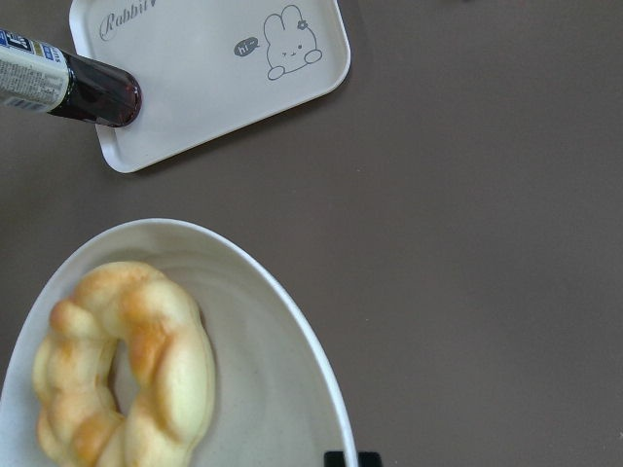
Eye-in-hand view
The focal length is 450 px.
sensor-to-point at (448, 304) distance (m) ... 0.407
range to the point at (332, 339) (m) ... 0.448
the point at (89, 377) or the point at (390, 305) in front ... point at (89, 377)
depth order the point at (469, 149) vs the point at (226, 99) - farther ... point at (226, 99)
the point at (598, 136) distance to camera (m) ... 0.360
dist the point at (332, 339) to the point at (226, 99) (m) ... 0.270
